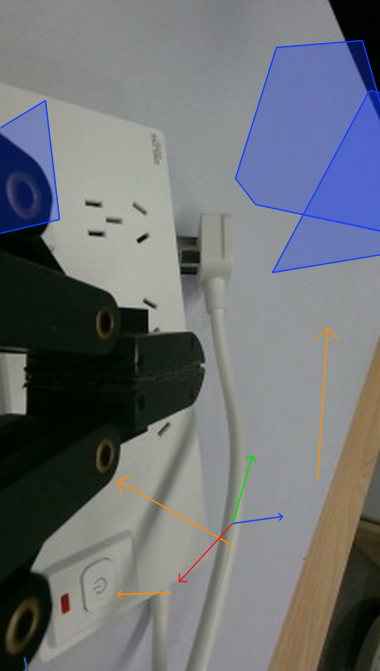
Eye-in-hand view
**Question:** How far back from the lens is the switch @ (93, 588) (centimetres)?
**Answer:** 15.5 centimeters.

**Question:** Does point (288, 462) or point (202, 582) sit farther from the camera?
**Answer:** Point (288, 462).

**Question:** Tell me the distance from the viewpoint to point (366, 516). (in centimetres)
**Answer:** 126.6 centimeters.

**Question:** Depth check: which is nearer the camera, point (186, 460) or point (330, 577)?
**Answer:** Point (186, 460).

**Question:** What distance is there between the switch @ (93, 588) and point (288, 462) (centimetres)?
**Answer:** 16.2 centimeters.

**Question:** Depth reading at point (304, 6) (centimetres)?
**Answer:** 33.0 centimeters.

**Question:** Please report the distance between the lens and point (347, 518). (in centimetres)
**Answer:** 35.9 centimeters.

